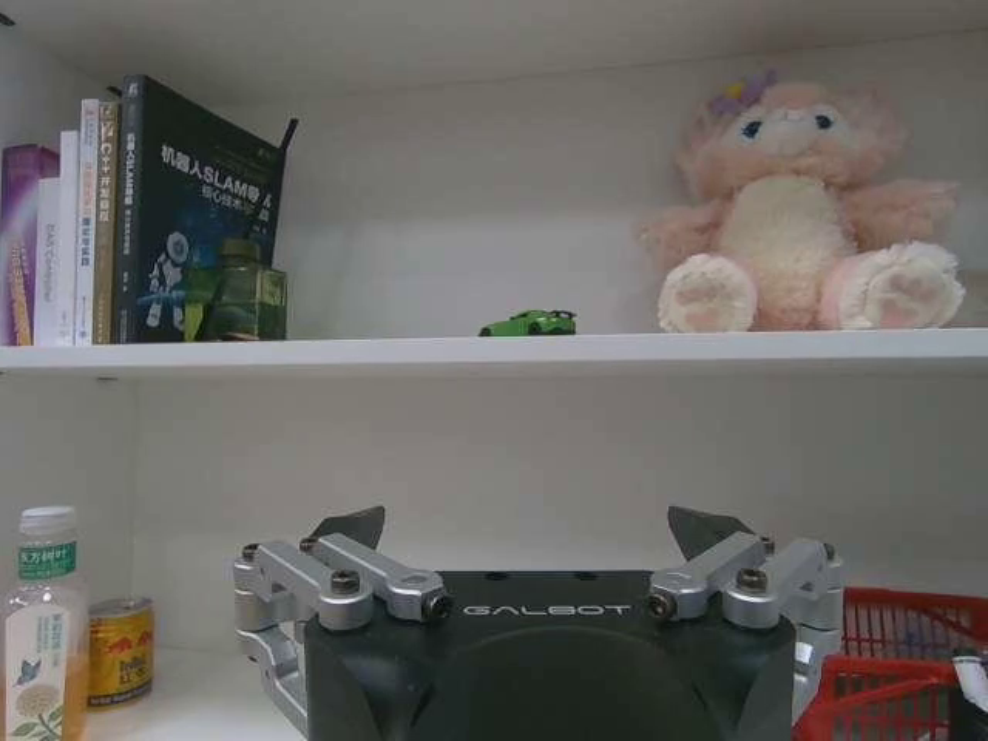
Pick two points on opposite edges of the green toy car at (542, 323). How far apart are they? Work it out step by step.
Actual size ≈ 7.1 cm
Edges: (486, 325), (574, 322)
Size in pixels = √((574 − 486)² + (325 − 322)²) = 88 px
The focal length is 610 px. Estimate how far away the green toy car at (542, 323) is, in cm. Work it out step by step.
Depth = focal length × actual size ÷ size in pixels = 610 × 7.1 ÷ 88 = 49.2 cm
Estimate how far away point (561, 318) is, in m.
0.455
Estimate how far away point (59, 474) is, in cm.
64.9
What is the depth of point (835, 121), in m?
0.519
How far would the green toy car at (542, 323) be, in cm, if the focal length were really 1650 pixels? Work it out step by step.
Depth = focal length × actual size ÷ size in pixels = 1650 × 7.1 ÷ 88 = 133.1 cm
